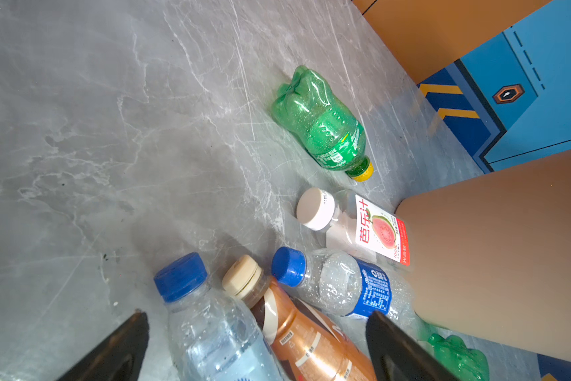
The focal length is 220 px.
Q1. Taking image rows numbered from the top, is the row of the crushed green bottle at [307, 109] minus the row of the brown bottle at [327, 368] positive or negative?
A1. Negative.

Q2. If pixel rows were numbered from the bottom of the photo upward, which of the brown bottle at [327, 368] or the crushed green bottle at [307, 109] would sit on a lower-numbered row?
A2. The brown bottle.

